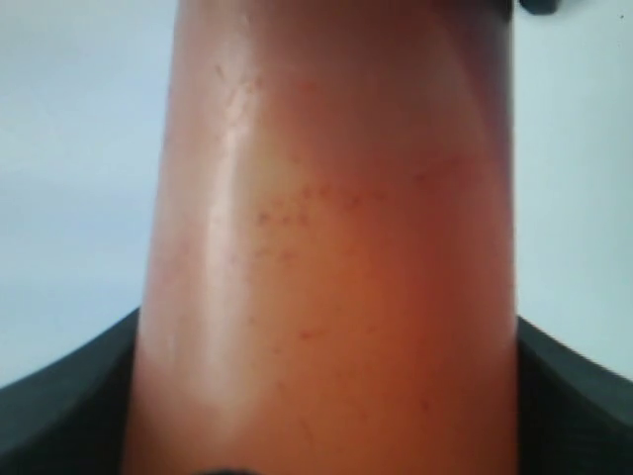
**Checking: how far is the bottle at x=326, y=237 from my camera right now? Tell me briefly.**
Estimated at 66 millimeters.

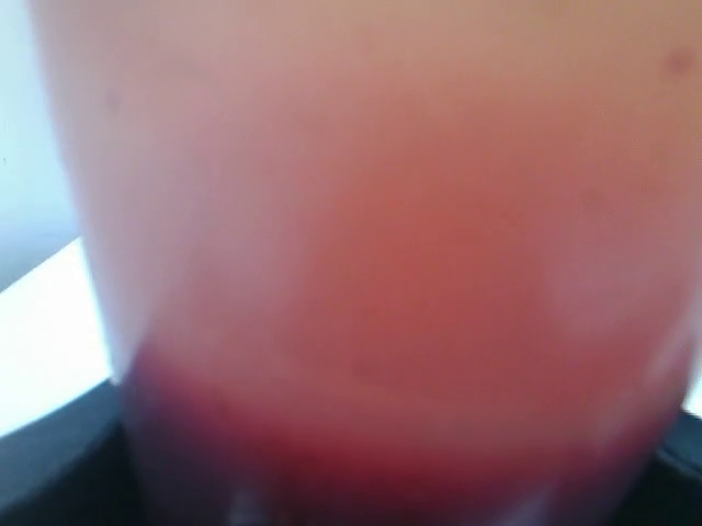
**Checking: how far is point x=98, y=349 from my camera right now? Tell me briefly.**
Estimated at 312 millimeters.

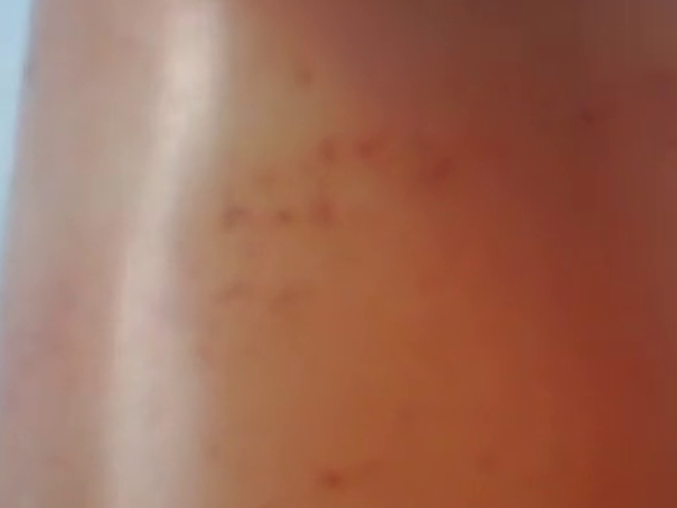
**Checking: how far is point x=539, y=117 from my camera right now? Tell me briefly.**
Estimated at 76 millimeters.

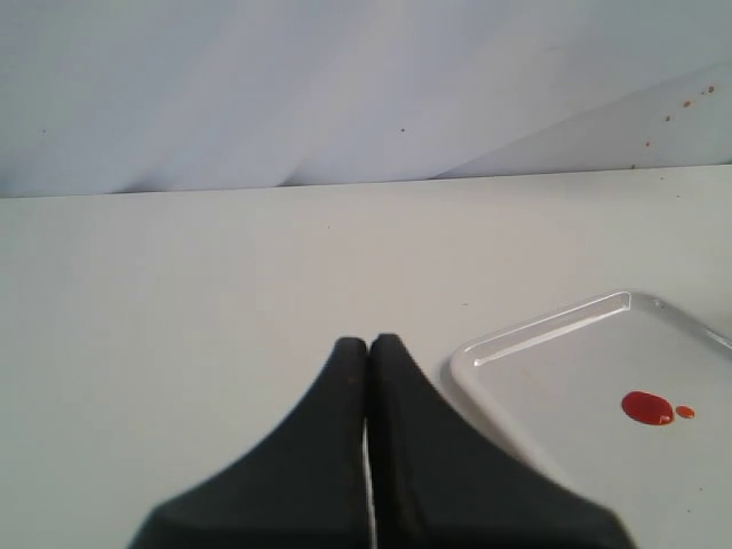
**Checking: how far is the sauce at x=649, y=407 from my camera right now? Tell me briefly.**
Estimated at 365 millimeters.

